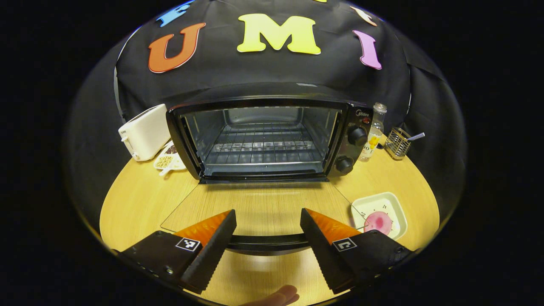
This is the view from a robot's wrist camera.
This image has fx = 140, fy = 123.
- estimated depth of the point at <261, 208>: 0.23 metres
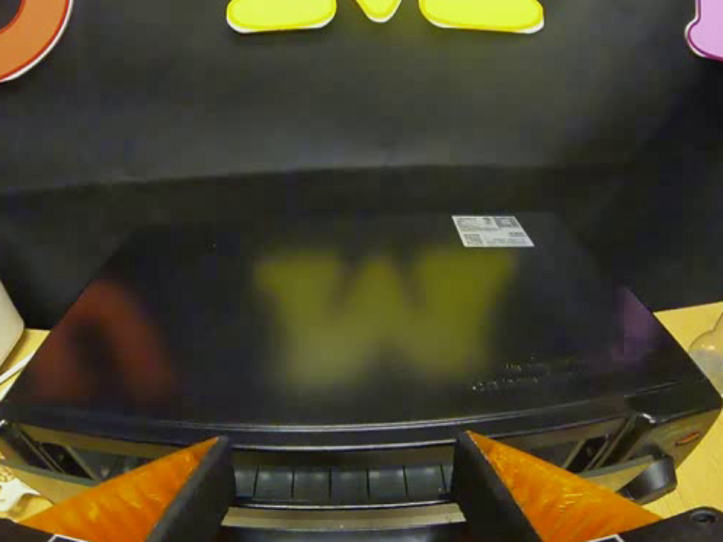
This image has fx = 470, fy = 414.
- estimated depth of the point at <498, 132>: 0.45 metres
